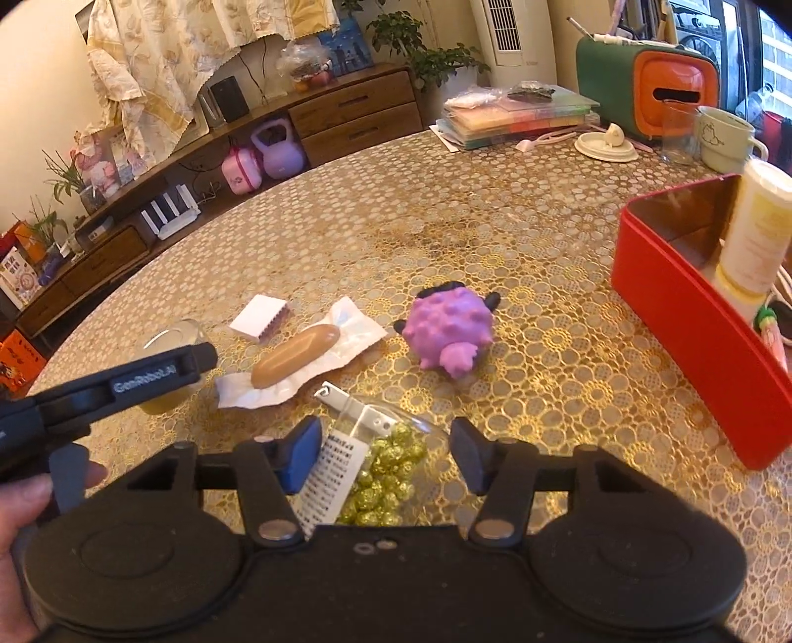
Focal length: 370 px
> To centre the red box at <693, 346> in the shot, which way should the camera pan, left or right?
right
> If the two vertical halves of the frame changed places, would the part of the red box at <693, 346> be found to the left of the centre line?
yes
